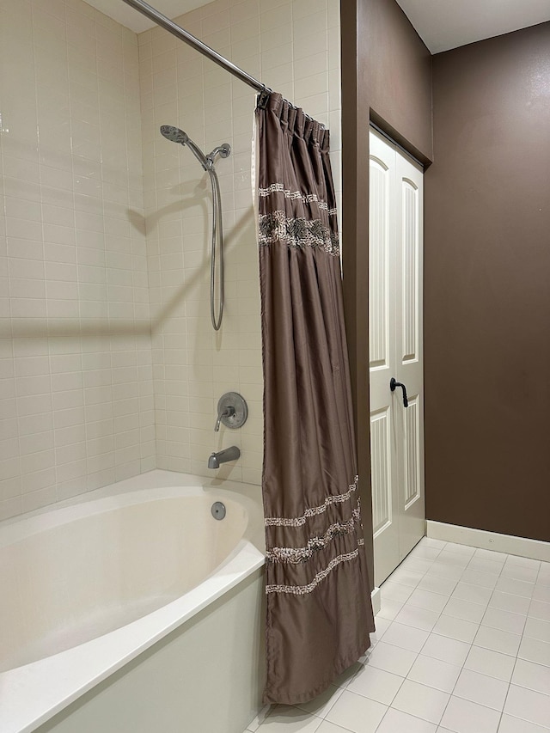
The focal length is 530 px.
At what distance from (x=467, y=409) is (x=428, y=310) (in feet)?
1.89

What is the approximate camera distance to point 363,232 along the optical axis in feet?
6.84

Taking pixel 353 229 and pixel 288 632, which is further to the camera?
pixel 353 229

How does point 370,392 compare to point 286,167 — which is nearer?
point 286,167

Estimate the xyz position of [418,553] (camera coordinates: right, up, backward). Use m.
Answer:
(0.76, -0.99, -2.80)

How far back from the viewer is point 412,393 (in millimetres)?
2793

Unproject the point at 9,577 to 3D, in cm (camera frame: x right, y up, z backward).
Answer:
(-88, -70, -176)

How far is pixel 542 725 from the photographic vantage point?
159 cm

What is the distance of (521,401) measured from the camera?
2697 millimetres

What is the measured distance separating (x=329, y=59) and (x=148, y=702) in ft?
7.11

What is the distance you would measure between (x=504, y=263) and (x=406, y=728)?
2.10m

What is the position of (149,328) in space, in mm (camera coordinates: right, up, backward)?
(-618, 186, -2598)

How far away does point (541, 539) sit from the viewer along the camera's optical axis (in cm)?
269

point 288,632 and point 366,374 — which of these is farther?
point 366,374

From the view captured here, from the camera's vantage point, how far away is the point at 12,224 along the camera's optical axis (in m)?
1.96

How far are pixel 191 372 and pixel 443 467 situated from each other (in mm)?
1495

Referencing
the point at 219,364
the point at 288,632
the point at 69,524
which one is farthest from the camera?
the point at 219,364

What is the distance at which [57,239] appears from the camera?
213 cm

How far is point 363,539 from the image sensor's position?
1.97 m

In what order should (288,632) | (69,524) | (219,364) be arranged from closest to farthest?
(288,632)
(69,524)
(219,364)

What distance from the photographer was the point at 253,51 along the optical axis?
2.20 metres

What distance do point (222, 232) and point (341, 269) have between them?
0.59 meters

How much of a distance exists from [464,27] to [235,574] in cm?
266
